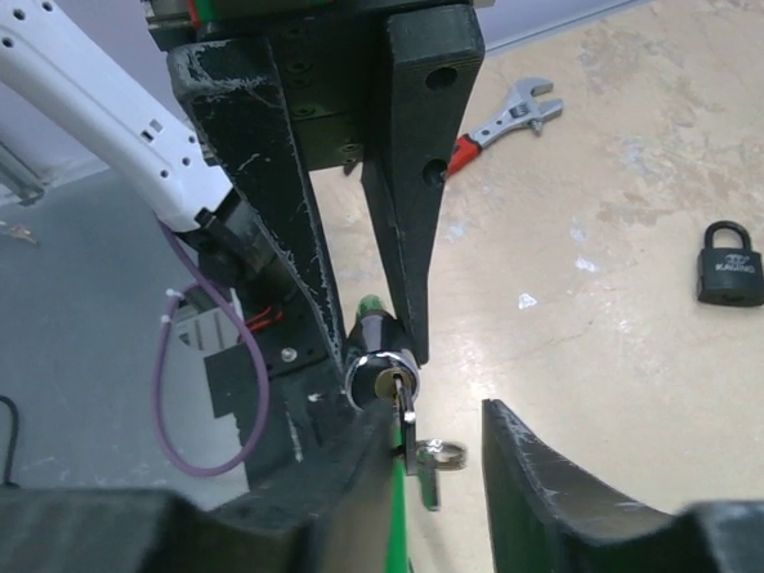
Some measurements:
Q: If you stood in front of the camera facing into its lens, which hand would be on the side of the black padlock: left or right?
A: Left.
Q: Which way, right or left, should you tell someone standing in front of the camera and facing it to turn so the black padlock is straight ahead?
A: Left.
